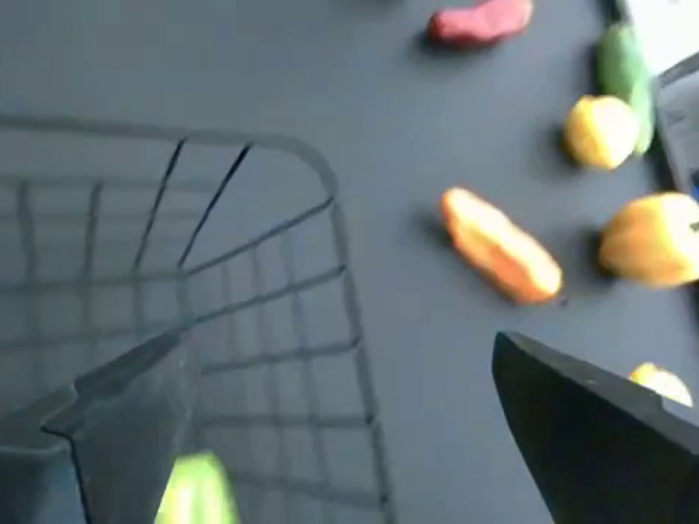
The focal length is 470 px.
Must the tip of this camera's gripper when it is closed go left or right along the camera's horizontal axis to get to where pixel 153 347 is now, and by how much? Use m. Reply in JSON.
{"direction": "left", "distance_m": 0.038}

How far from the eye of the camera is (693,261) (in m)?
0.42

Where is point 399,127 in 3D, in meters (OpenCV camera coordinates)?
(0.040, -0.110, 0.389)

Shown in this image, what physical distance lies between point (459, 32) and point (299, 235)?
24.2 cm

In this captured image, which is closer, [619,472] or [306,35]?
[619,472]

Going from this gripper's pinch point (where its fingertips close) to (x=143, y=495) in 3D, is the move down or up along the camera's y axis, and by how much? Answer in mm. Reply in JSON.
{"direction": "down", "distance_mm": 19}

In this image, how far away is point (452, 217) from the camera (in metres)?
0.36

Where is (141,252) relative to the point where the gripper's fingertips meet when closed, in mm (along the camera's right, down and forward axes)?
(-122, -25, 154)

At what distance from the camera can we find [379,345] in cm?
33.0

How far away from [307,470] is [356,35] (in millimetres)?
332

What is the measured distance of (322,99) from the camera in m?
0.35

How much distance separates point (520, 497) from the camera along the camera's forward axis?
0.36 m

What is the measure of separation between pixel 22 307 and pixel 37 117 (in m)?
0.11

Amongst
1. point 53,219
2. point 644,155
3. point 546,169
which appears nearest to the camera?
point 53,219

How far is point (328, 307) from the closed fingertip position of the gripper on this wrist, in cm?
20.8

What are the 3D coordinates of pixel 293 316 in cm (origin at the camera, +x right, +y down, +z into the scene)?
(-3.7, 3.5, 30.2)

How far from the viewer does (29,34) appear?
0.849 ft

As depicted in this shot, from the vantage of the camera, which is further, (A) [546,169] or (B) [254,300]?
(A) [546,169]

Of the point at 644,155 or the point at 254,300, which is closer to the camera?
the point at 254,300

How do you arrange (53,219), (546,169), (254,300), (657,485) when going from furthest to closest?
1. (546,169)
2. (254,300)
3. (53,219)
4. (657,485)

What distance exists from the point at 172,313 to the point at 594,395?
0.23 meters

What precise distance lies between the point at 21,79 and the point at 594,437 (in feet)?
1.03

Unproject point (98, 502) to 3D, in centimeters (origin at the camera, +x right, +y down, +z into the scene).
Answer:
(-3.4, 3.3, 6.0)

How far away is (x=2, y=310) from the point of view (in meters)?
0.22

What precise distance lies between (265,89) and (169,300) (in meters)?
0.17

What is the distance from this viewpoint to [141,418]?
2.83 inches

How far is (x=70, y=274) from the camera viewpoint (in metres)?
0.24
